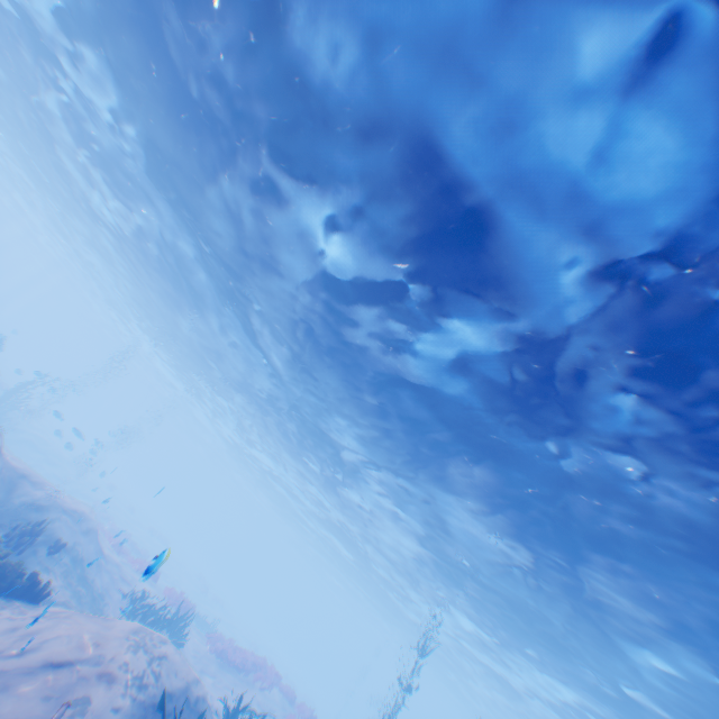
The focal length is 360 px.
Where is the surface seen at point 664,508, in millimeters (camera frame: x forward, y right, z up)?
(8789, 7457, -3639)

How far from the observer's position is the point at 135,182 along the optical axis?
17766mm

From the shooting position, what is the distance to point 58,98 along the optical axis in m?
17.7

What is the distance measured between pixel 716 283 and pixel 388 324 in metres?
7.50

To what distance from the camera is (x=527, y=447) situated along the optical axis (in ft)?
35.1

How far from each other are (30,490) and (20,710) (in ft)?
30.2

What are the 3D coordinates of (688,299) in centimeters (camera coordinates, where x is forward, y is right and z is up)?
(600, 548, 100)

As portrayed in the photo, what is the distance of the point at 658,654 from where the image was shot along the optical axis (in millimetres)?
12578

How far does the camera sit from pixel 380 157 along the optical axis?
8172 mm

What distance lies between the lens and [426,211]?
822 centimetres

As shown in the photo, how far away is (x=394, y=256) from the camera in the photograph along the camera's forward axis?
9.64m

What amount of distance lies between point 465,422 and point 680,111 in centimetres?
897

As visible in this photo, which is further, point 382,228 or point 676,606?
point 676,606

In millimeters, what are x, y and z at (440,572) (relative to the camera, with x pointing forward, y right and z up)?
(22672, 5137, -13426)

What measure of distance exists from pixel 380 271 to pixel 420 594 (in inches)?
1152

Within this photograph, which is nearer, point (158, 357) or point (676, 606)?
point (676, 606)

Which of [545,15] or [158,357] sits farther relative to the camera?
[158,357]

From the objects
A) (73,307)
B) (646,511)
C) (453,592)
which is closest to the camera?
(646,511)

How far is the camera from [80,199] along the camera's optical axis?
84.4 ft

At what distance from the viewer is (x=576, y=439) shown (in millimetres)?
9297

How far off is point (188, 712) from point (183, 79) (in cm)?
1622

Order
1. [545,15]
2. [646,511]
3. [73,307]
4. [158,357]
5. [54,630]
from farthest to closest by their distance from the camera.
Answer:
[73,307] → [158,357] → [646,511] → [54,630] → [545,15]

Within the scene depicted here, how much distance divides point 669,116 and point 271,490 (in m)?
51.0
